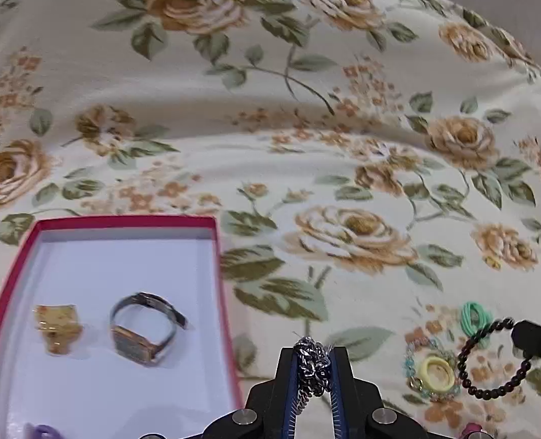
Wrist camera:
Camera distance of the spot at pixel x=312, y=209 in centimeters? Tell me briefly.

Depth: 38.5 cm.

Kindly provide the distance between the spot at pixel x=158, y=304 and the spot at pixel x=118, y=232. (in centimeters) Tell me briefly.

~10.8 cm

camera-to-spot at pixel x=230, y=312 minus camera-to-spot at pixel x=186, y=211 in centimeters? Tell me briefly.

Roughly -10.1 cm.

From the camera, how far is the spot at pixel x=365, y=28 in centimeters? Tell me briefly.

Somewhere near 48.2 cm.

